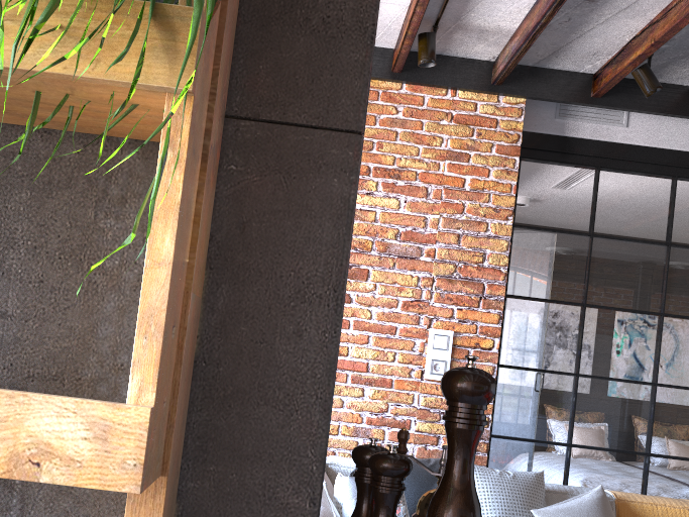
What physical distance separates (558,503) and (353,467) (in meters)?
0.94

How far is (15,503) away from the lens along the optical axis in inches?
35.1

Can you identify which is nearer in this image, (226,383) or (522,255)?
(226,383)

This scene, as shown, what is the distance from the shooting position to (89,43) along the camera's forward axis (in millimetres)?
732

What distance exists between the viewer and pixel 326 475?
12.8ft

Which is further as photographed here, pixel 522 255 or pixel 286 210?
pixel 522 255

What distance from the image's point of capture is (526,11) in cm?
404

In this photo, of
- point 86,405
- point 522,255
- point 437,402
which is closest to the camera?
point 86,405

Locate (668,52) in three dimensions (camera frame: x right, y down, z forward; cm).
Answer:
(151, -96, 432)

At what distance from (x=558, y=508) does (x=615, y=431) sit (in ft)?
3.27

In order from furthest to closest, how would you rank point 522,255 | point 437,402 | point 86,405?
point 522,255, point 437,402, point 86,405

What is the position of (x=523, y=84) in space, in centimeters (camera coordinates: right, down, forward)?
(91, -89, 468)

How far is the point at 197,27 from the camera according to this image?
2.20 ft

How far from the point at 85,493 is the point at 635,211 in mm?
4432

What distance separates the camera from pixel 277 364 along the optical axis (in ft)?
3.02

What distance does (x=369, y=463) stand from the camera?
92cm

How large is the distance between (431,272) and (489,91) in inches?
38.3

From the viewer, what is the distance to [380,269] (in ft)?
15.0

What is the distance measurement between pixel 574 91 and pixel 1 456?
14.4ft

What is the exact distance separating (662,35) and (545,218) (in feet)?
4.20

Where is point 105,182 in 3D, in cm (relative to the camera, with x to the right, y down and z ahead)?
(-25, -8, 93)

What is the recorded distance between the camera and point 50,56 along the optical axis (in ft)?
2.39
